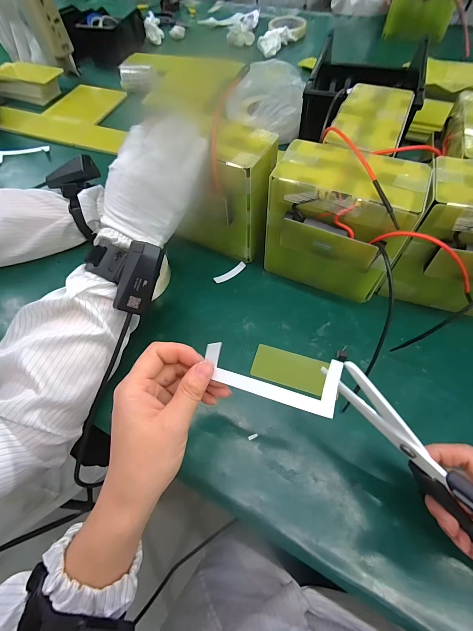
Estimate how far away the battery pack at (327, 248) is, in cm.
33.2
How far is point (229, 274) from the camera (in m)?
0.398
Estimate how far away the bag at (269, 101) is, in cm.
54.2
